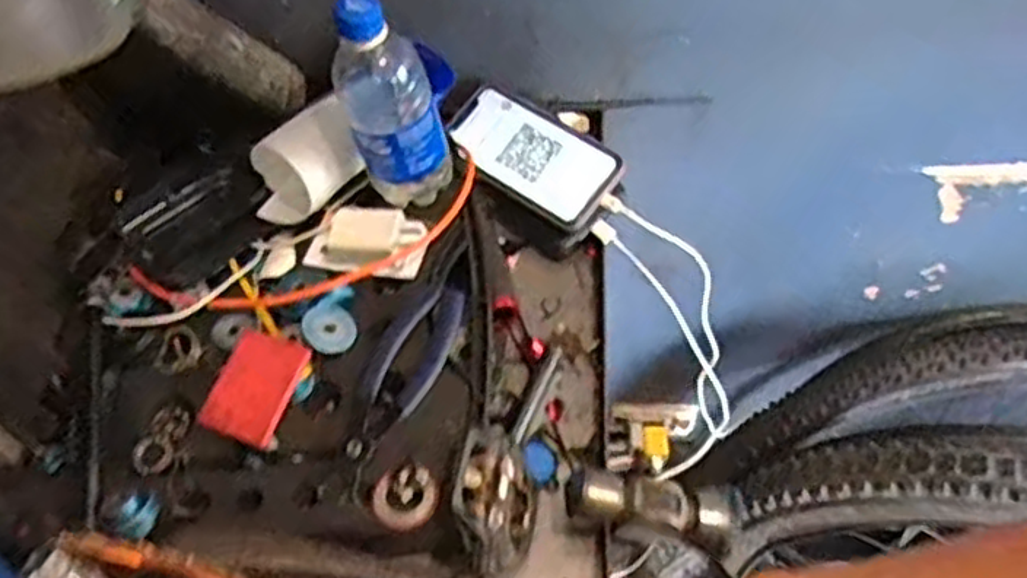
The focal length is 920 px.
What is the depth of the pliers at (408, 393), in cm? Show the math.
Edges: (464, 291), (349, 493)
Actual span across the line of sight: about 15.5 cm
Apparent span = sqrt((464 - 349)^2 + (493 - 291)^2) = 232 px
Depth = focal length * actual span / apparent span = 920 * 15.5 / 232 = 61.5 cm
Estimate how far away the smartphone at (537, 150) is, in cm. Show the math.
Edges: (460, 109), (602, 198)
Actual span across the line of sight: about 14.0 cm
Apparent span = sqrt((602 - 460)^2 + (198 - 109)^2) = 168 px
Depth = focal length * actual span / apparent span = 920 * 14.0 / 168 = 76.7 cm
